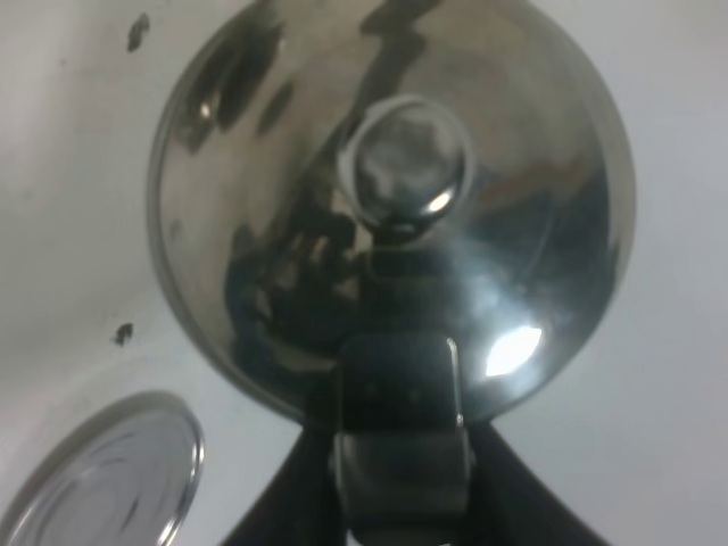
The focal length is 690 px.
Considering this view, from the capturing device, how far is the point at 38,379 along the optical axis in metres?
0.191

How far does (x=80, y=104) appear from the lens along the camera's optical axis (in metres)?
0.169

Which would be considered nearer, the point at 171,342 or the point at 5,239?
the point at 5,239

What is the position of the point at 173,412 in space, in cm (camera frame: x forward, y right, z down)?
(25.9, -7.2, 5.1)

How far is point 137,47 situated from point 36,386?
0.311 feet

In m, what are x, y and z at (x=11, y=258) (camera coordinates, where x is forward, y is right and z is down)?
(0.168, -0.085, -0.004)

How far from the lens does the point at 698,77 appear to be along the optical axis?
341 millimetres

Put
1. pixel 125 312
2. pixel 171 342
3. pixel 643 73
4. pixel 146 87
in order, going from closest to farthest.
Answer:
pixel 146 87, pixel 125 312, pixel 171 342, pixel 643 73

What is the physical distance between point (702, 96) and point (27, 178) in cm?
30.9

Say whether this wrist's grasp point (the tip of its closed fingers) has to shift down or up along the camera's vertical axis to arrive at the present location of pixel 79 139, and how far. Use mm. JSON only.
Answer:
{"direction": "up", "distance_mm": 63}

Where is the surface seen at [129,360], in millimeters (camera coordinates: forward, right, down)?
(223, -76, 27)

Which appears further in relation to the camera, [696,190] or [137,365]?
[696,190]

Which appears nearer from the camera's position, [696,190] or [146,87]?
[146,87]

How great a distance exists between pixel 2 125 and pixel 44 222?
2.8 cm

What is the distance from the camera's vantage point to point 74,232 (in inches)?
7.21

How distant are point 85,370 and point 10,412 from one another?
25mm

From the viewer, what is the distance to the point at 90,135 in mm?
176

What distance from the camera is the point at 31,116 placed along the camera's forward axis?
0.520ft

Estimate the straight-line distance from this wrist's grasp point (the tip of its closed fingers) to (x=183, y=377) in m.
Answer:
0.153

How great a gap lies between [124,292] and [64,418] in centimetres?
4.0

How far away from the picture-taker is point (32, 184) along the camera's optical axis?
166mm

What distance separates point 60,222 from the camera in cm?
17.7

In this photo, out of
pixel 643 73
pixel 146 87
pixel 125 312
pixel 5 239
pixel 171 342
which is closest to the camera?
pixel 5 239

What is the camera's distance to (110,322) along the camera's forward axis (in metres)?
0.209

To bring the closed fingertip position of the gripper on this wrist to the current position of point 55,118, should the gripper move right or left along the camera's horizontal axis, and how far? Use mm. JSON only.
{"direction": "left", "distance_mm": 76}

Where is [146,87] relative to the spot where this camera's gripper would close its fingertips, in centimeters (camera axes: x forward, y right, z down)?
(6.7, -6.1, -8.0)
